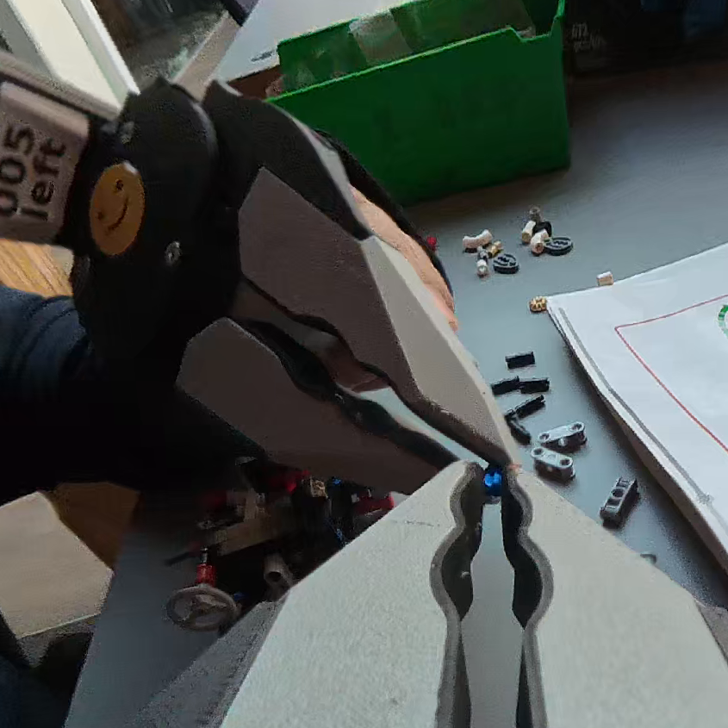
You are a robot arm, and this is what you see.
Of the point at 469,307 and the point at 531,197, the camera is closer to the point at 469,307.
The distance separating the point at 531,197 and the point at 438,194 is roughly 8.7 centimetres.
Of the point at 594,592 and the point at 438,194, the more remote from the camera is the point at 438,194.
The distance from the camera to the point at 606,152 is 59.1 centimetres.
